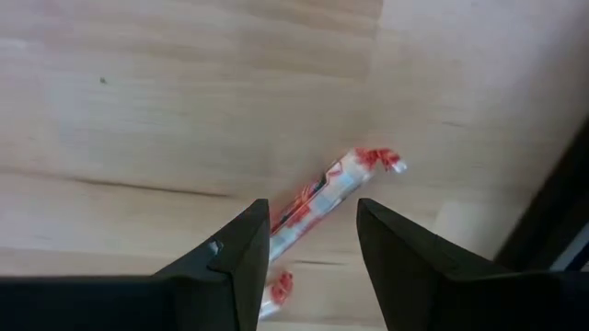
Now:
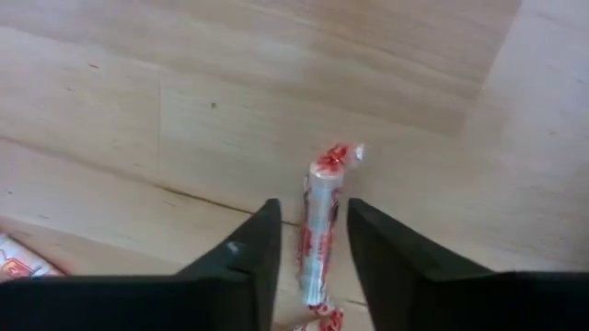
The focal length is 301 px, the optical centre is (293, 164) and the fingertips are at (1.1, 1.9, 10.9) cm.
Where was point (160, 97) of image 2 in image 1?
[39, 79]
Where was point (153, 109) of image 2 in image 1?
[35, 94]
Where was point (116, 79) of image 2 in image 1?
out of view
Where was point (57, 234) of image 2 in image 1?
out of view
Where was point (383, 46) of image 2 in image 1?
out of view
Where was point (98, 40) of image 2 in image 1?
out of view
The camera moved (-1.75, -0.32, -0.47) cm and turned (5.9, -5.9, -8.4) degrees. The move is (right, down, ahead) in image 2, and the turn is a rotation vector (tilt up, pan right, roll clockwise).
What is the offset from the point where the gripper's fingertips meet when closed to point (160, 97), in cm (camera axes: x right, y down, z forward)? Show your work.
Same point in image 1: (39, 79)
Lens distortion: small
With the camera's turn undone = (39, 79) rotated by (-5.9, 5.9, 8.4) degrees = (105, 86)
Shift in x = 105 - 160 = -55 px
Pixels from centre = 105 - 293 = -188 px
Depth = (focal length * move right - pixels from centre * move ahead) / shift = (301 * (-1.75) - (-188) * (-0.47)) / (-55) = (-526.75 - 88.36) / (-55) = -615.11 / (-55) = 11.2 cm
Right of the camera = (x - centre x) * depth / focal length = (160 - 293) * 11.2 / 301 = -4.9 cm
Down from the camera = (y - centre y) * depth / focal length = (97 - 164) * 11.2 / 301 = -2.5 cm
From the fingertips = (right, down, depth) - fingertips = (-4.9, -2.5, 11.2) - (1.1, 1.9, 10.9) = (-6.0, -4.4, 0.3) cm
Is that point where the fingertips would close? no
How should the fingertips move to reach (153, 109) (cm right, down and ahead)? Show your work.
Same point in image 1: (35, 94)
Lens distortion: small
With the camera's turn undone = (35, 94) rotated by (-5.9, 5.9, 8.4) degrees = (99, 99)
Shift in x = 99 - 153 = -54 px
Pixels from centre = 99 - 293 = -194 px
Depth = (focal length * move right - pixels from centre * move ahead) / shift = (301 * (-1.75) - (-194) * (-0.47)) / (-54) = (-526.75 - 91.18) / (-54) = -617.93 / (-54) = 11.4 cm
Right of the camera = (x - centre x) * depth / focal length = (153 - 293) * 11.4 / 301 = -5.3 cm
Down from the camera = (y - centre y) * depth / focal length = (109 - 164) * 11.4 / 301 = -2.1 cm
From the fingertips = (right, down, depth) - fingertips = (-5.3, -2.1, 11.4) - (1.1, 1.9, 10.9) = (-6.4, -4.0, 0.5) cm
Is that point where the fingertips would close? no
